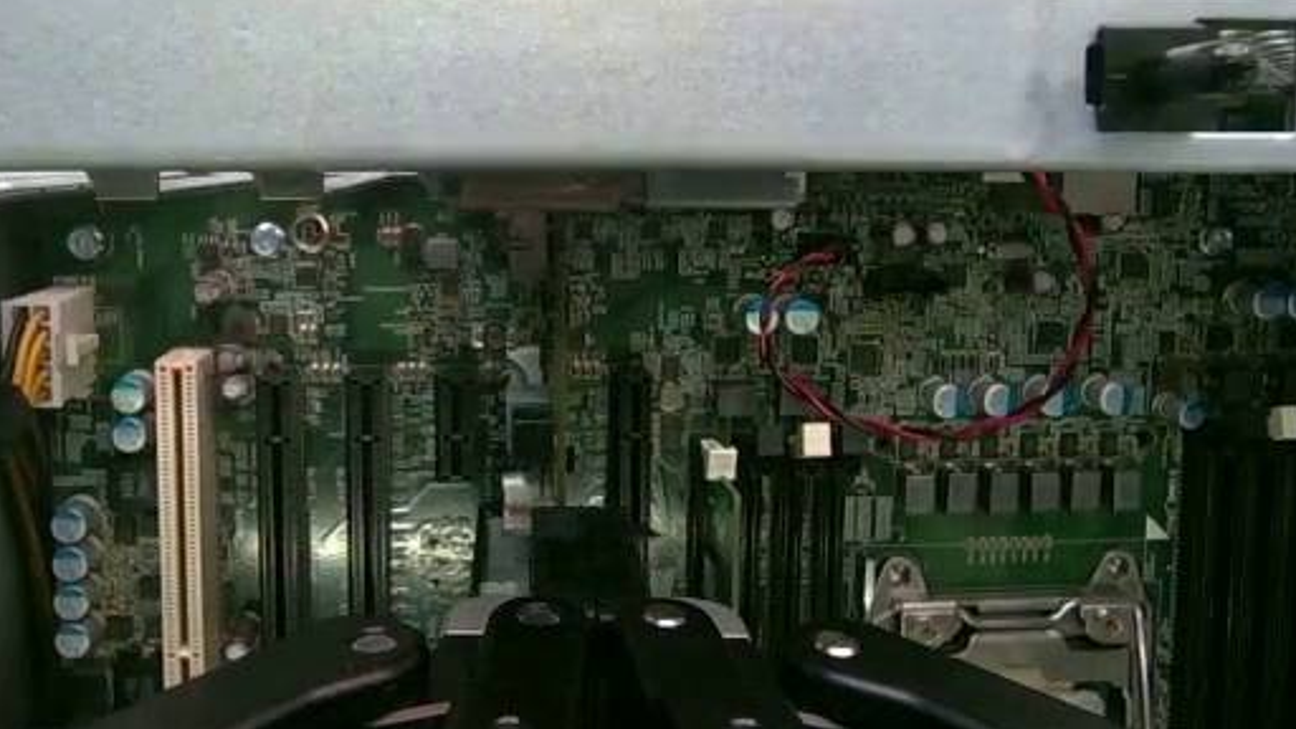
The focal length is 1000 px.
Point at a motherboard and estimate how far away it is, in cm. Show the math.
Pixel: (340, 408)
Edges: (53, 448), (1182, 454)
Apparent span = √((1182 − 53)² + (454 − 448)²) = 1129 px
Physical span ≈ 27.3 cm
Distance from the camera = focal length × physical span ÷ apparent span = 1000 × 27.3 ÷ 1129 = 24.2 cm
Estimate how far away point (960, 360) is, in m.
0.240
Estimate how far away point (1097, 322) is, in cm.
24.2
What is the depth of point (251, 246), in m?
0.230
